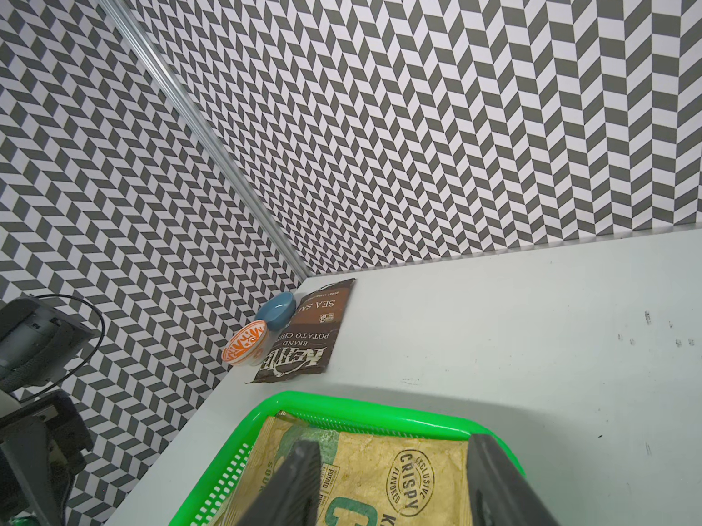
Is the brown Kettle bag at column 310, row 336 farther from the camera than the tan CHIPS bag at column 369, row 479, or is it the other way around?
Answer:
The more distant is the brown Kettle bag.
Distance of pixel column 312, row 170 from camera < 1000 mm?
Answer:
yep
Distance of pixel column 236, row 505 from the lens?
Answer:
I'd say 330 mm.
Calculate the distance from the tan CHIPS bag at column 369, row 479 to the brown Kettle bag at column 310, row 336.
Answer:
roughly 387 mm
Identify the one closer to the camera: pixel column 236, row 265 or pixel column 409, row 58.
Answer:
Pixel column 409, row 58, by the look of it.
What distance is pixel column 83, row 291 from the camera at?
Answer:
I'd say 619 mm.
